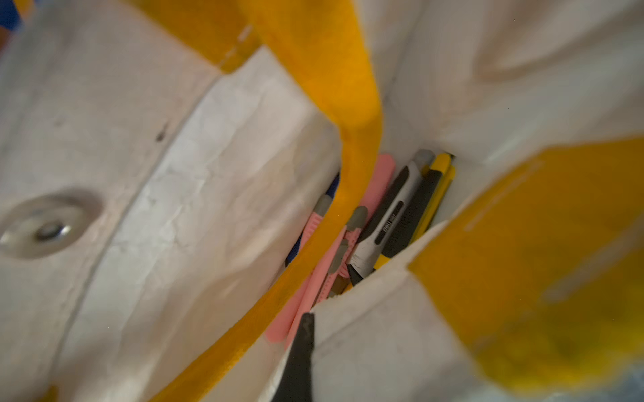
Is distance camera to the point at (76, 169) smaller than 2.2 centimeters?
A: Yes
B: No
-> B
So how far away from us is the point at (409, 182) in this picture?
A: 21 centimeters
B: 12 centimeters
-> A
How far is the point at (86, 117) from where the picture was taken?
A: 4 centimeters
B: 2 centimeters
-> A
